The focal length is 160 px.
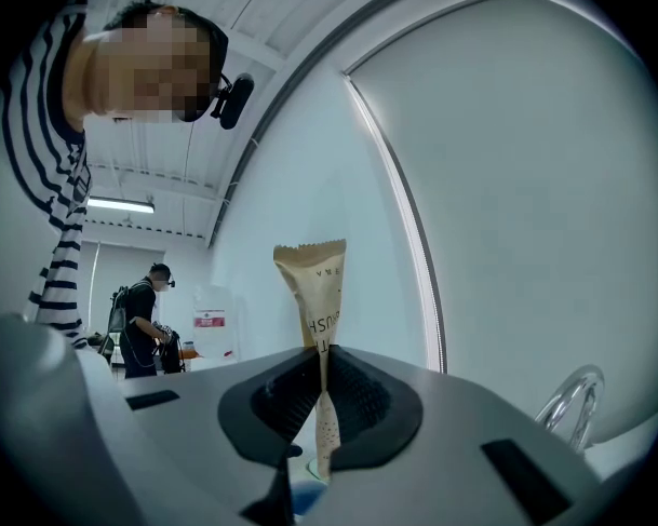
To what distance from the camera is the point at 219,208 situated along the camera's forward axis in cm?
216.6

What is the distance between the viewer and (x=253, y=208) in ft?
3.332

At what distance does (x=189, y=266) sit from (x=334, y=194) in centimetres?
390.3

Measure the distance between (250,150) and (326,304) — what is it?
1.953 meters

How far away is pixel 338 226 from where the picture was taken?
0.394 metres

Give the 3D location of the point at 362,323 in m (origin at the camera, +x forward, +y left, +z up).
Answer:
(0.310, -0.067, -0.120)

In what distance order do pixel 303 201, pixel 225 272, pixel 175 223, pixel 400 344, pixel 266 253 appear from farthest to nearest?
1. pixel 175 223
2. pixel 225 272
3. pixel 266 253
4. pixel 303 201
5. pixel 400 344

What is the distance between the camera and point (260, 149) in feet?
3.965

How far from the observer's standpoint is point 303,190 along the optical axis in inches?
21.88

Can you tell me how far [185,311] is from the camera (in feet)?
8.597

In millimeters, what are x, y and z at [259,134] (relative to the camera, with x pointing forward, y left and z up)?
(1259, 661, 1241)

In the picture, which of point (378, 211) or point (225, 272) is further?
point (225, 272)

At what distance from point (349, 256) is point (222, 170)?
89.57 inches

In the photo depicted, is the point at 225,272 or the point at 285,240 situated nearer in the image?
the point at 285,240

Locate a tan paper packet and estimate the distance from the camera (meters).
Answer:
[314, 291], 0.099 meters

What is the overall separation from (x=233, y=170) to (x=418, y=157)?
6.293ft

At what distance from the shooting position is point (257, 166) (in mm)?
1151

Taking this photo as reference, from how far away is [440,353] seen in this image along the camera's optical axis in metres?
0.311
